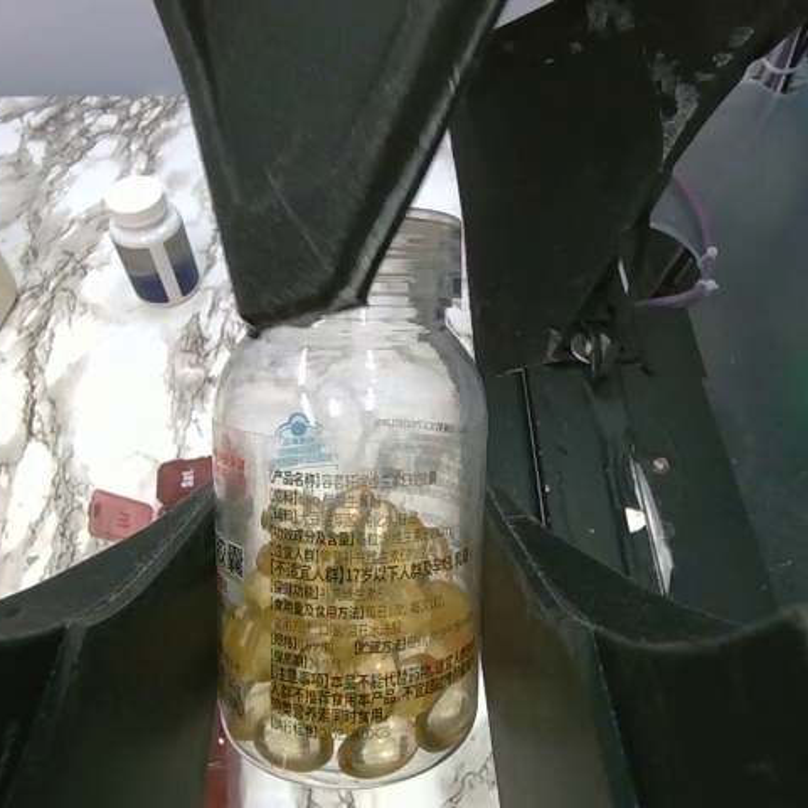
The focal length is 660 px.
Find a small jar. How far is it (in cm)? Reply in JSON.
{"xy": [350, 416], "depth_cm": 10.2}
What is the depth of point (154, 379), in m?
0.46
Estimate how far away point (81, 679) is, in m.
0.07
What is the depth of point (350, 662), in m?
0.10
